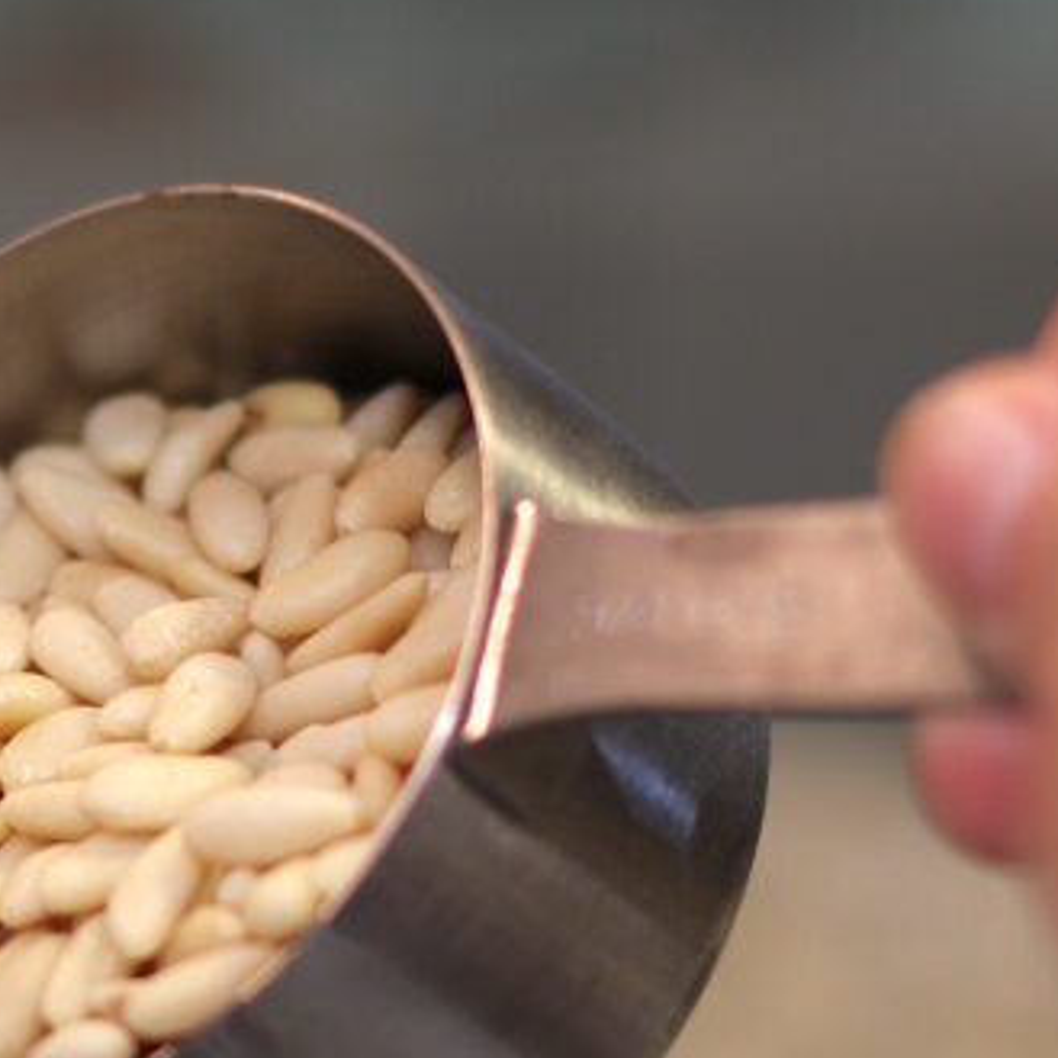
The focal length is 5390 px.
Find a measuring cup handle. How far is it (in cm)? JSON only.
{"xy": [715, 615], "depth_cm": 35.8}
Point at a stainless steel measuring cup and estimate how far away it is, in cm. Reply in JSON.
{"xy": [516, 770], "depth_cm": 37.1}
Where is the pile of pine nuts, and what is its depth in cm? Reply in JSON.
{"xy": [62, 744], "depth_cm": 40.1}
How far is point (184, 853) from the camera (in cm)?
38.2
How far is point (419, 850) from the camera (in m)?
0.37
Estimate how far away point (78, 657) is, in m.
0.41
